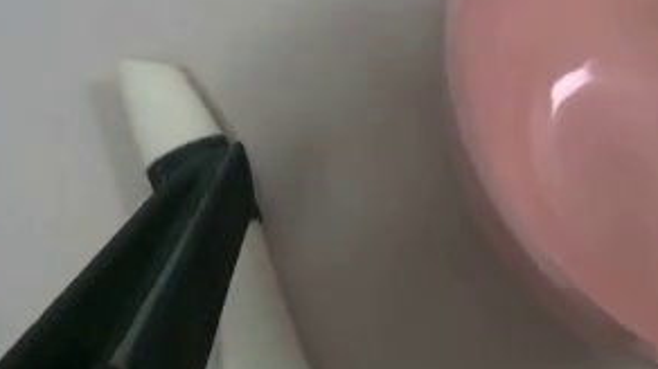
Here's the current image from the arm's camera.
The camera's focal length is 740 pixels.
What distance is the surface at (415, 104) from the camera at? -> The camera is 24.1 centimeters from the surface at (415, 104).
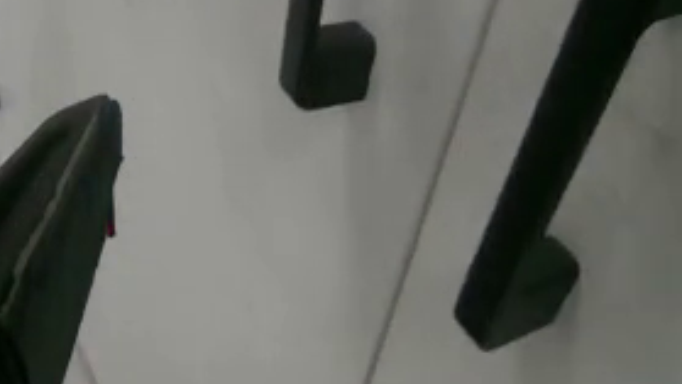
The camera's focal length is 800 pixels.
What distance is the surface at (177, 3) from the camera at? -> The camera is 33.5 centimeters from the surface at (177, 3).
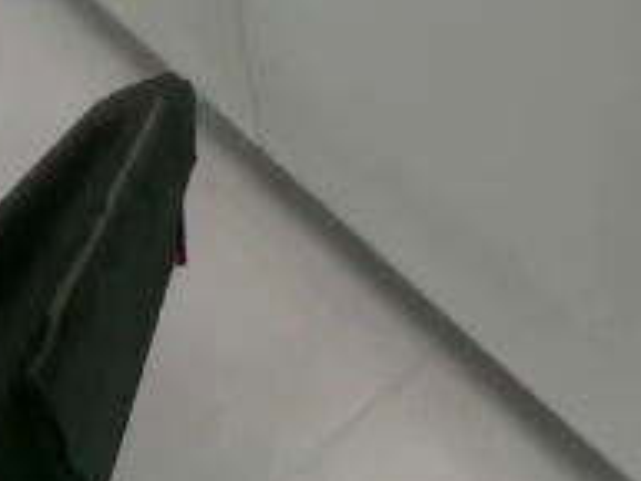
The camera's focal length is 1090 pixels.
What distance is the surface at (440, 432) from the camera at? -> The camera is 85.6 centimeters from the surface at (440, 432).
